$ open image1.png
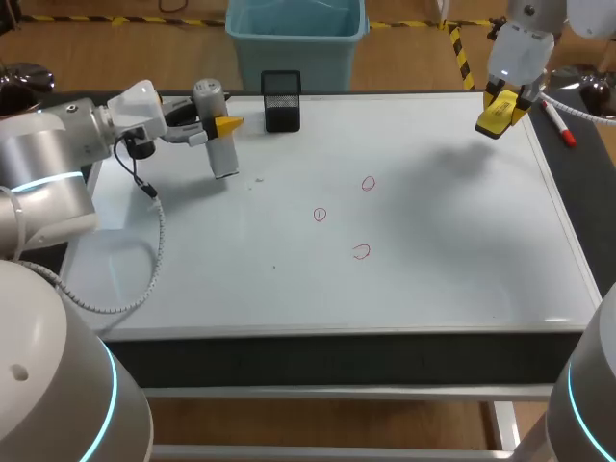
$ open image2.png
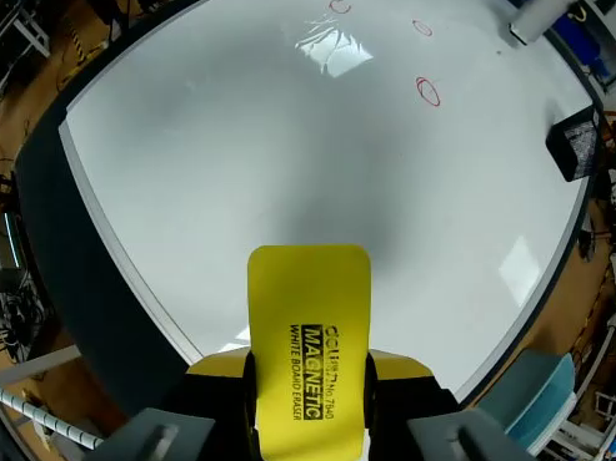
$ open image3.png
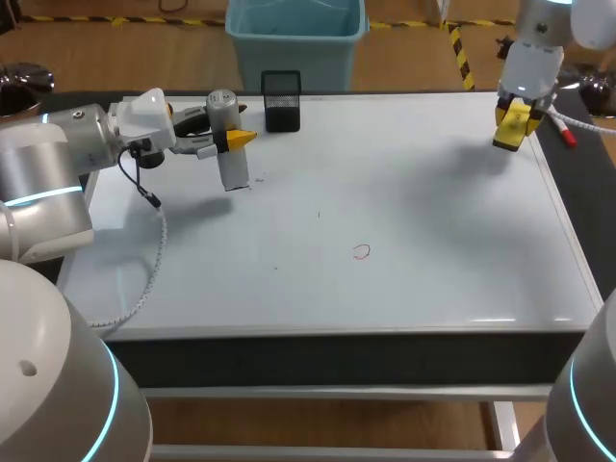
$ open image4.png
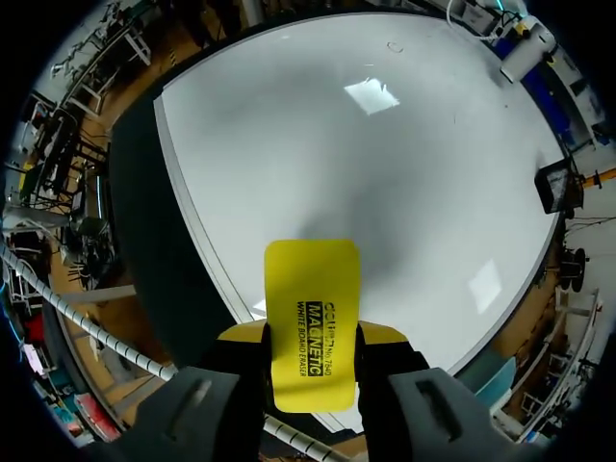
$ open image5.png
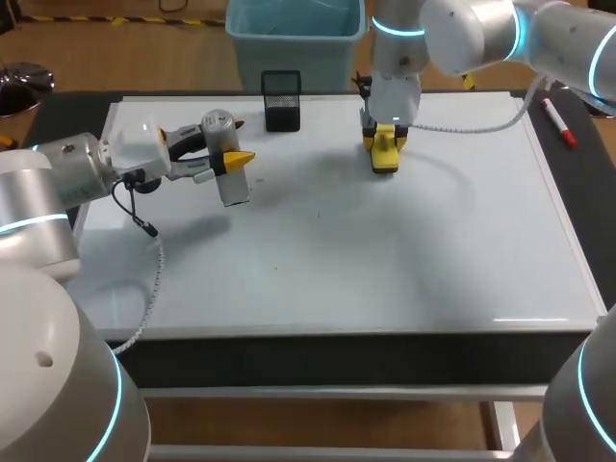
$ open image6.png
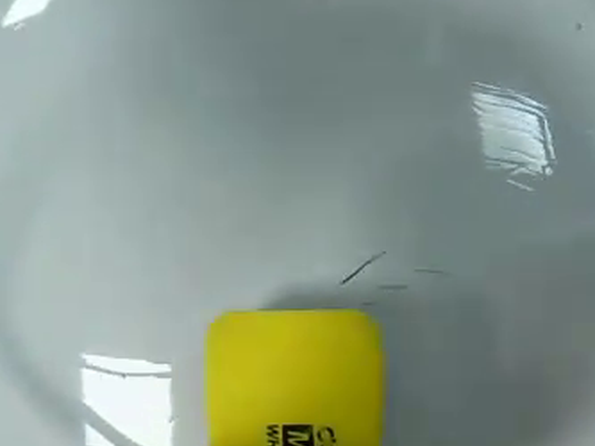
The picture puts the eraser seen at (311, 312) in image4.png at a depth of 3.6 inches.
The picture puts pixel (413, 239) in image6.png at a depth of 5.8 inches.
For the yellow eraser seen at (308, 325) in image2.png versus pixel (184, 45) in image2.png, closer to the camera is the yellow eraser seen at (308, 325) in image2.png.
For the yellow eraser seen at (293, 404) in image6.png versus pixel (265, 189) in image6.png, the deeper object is pixel (265, 189) in image6.png.
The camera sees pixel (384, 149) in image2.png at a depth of 8.8 inches.
